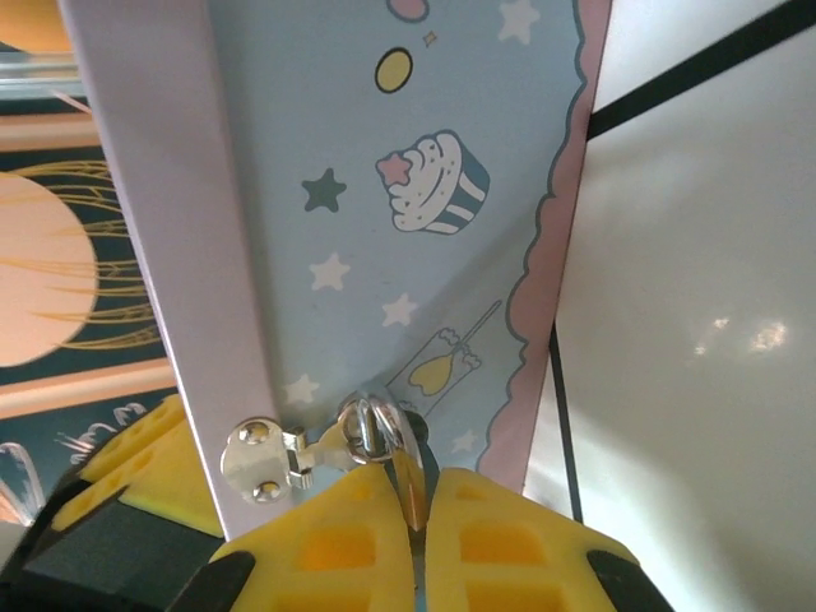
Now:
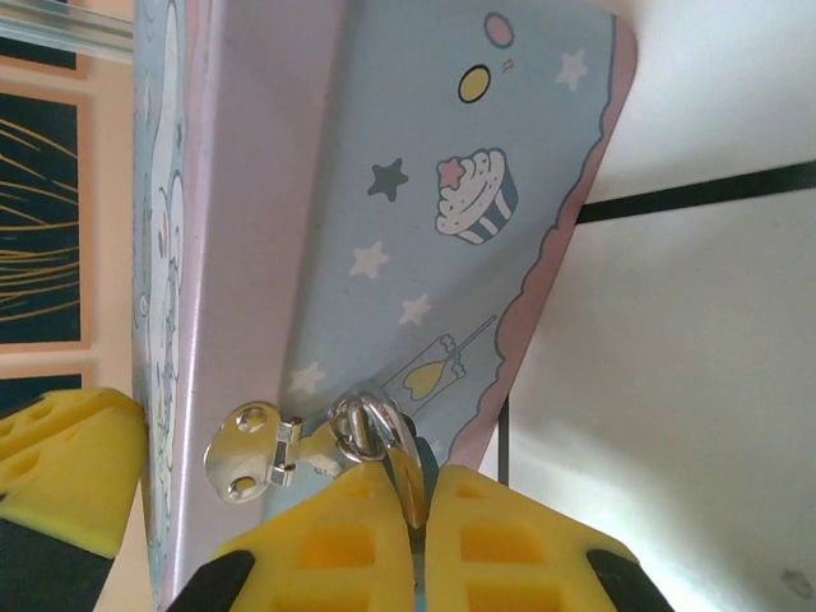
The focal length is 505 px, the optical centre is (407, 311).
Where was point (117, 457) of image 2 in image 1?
hidden
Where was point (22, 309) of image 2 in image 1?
hidden
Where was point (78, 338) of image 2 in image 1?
hidden
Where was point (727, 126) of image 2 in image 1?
out of view
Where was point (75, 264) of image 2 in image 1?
hidden
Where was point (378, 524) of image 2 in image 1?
on the gripper
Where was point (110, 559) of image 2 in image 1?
[216, 539]
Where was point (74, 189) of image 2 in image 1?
hidden
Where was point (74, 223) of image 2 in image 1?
hidden
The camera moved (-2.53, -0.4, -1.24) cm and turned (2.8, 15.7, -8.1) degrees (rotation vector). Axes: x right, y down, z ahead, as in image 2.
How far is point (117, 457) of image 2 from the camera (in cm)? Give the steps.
Match in image 1: hidden, so can't triangulate
Estimated depth ≈ 14.8 cm
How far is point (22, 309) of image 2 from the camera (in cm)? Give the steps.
Match in image 1: hidden, so can't triangulate
Estimated depth ≈ 62.1 cm
